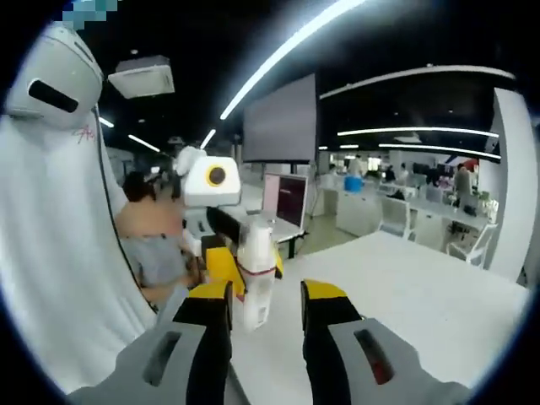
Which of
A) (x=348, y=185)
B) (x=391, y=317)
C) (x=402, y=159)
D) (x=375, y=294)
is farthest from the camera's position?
(x=402, y=159)

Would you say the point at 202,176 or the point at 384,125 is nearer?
the point at 202,176

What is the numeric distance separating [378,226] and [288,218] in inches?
69.79

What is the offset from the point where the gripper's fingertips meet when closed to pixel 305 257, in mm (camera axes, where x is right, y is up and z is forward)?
(173, -210, 703)

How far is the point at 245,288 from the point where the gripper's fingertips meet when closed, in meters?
0.038

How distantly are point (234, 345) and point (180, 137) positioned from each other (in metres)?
5.223

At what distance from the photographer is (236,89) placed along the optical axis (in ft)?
9.666

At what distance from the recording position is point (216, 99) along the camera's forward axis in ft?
10.793

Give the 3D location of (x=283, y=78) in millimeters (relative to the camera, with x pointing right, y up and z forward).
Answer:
(282, 2226, 2607)

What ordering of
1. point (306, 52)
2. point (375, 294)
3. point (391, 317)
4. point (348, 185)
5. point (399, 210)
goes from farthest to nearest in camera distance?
1. point (348, 185)
2. point (306, 52)
3. point (399, 210)
4. point (375, 294)
5. point (391, 317)

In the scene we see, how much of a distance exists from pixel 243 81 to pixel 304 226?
3.021 metres

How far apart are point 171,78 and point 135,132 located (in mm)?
3088

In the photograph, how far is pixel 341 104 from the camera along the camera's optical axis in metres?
3.377

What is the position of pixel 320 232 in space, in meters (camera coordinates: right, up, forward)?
(0.951, -0.523, 3.088)

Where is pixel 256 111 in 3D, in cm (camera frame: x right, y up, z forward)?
(-5.6, 50.4, 89.4)

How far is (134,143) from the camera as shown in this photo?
383.9cm

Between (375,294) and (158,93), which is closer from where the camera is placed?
(375,294)

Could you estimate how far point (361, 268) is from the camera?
68.7 cm

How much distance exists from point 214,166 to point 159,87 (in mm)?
2976

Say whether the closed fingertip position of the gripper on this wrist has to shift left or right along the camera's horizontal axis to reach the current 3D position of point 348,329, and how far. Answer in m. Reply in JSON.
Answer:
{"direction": "right", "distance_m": 0.023}

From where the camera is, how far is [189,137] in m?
4.510

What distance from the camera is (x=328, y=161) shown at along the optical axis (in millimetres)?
4781

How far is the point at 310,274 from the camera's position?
2.237 ft

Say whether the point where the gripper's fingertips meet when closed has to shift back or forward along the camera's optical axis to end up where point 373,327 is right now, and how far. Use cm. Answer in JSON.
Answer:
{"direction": "back", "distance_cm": 7.6}

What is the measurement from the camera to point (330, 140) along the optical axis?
16.613 ft

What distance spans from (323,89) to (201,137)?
3.469 metres

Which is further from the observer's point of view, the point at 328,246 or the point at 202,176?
the point at 328,246
